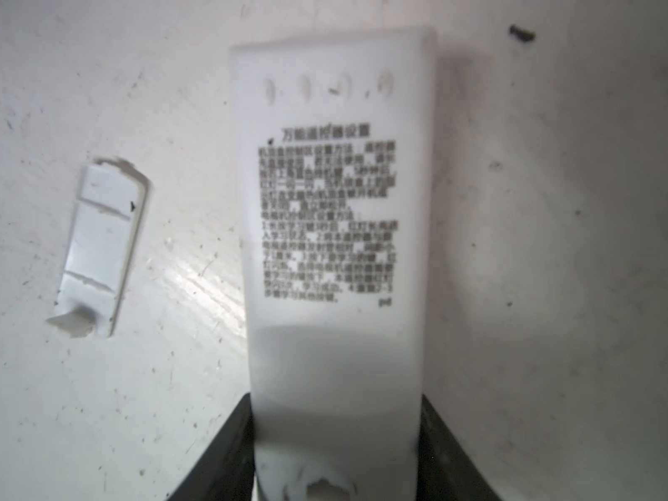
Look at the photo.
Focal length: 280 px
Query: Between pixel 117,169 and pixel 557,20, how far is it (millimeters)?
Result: 149 mm
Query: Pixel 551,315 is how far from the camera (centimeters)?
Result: 9.0 cm
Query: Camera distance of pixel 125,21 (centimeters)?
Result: 9.5 cm
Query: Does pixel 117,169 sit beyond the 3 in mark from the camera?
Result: yes
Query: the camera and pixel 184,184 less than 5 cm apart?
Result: no
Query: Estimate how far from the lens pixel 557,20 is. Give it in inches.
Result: 3.2 in
